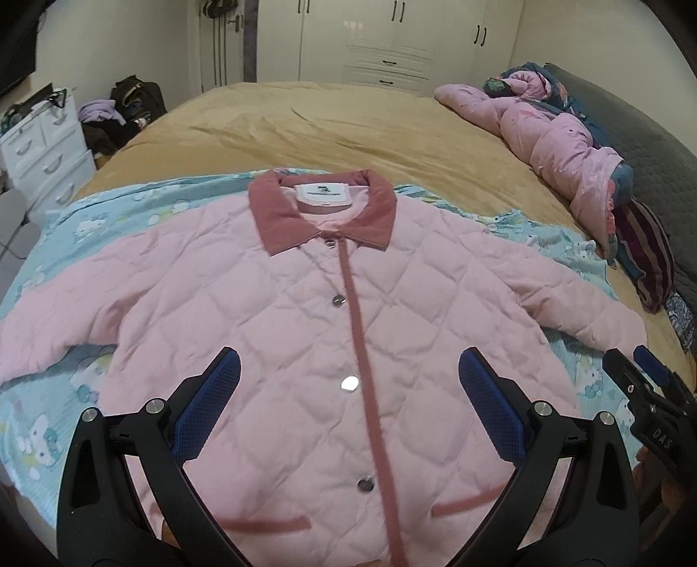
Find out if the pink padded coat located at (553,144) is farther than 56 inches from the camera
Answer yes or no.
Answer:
no
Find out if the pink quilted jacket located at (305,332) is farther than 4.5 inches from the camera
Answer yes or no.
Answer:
yes
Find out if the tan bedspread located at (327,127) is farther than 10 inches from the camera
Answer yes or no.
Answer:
yes
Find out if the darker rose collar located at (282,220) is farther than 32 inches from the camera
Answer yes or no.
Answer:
no
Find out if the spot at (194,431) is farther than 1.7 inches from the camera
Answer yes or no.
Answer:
yes
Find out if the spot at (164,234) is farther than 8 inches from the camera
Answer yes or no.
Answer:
yes
